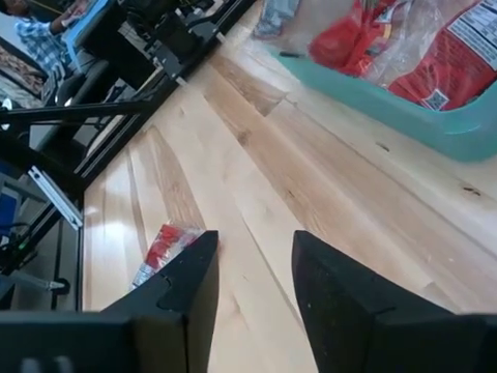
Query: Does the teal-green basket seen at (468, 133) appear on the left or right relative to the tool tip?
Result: Right
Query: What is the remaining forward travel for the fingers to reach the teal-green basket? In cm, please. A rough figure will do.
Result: 10 cm
